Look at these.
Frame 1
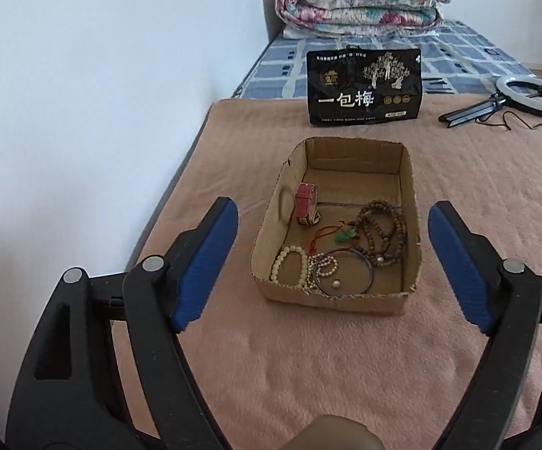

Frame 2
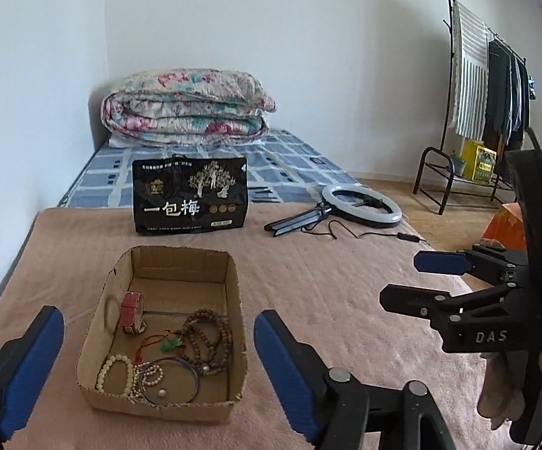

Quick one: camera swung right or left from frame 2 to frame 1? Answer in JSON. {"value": "left"}
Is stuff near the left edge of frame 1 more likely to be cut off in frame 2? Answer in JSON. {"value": "yes"}
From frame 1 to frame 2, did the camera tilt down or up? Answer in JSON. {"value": "up"}
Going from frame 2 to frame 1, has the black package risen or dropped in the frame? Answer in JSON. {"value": "risen"}
